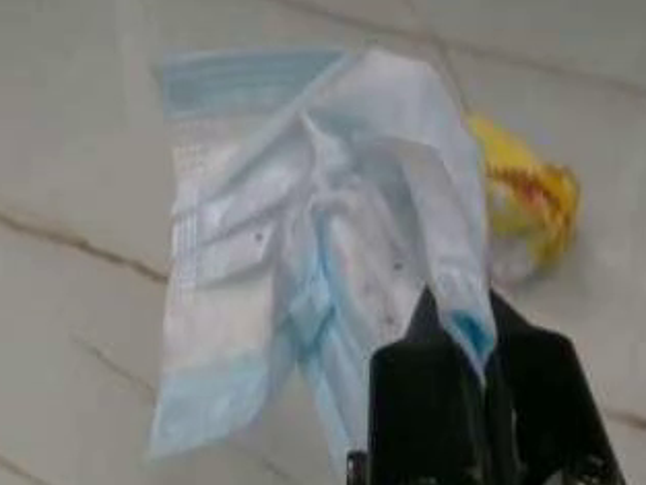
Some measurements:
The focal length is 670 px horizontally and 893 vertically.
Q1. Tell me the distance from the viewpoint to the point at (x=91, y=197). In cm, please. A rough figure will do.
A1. 36 cm

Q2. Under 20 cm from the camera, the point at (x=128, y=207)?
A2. No

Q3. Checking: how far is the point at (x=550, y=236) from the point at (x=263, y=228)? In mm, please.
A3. 156 mm

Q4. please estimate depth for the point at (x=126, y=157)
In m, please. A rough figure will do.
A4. 0.38 m

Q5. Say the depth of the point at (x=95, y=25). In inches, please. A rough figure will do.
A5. 20 in

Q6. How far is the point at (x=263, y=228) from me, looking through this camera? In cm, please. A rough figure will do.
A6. 19 cm

